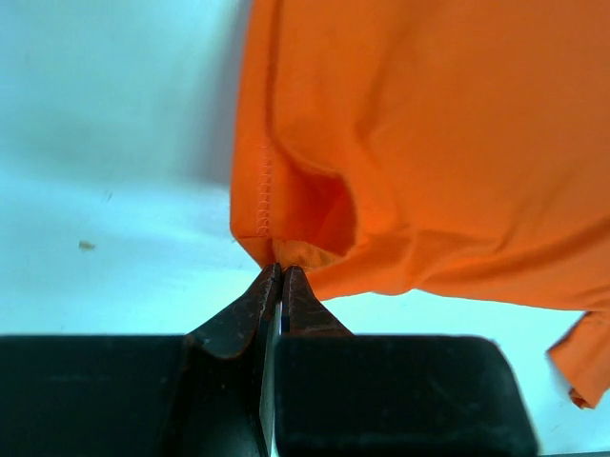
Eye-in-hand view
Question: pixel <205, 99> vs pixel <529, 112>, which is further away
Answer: pixel <529, 112>

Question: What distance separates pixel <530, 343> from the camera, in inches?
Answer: 13.2

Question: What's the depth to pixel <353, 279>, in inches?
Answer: 8.8

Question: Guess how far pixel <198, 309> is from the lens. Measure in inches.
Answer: 8.6

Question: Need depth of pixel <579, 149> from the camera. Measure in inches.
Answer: 9.1

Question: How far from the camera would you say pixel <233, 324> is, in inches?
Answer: 3.4

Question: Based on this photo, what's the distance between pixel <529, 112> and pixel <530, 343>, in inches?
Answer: 8.9

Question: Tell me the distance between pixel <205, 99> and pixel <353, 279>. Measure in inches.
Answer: 5.1

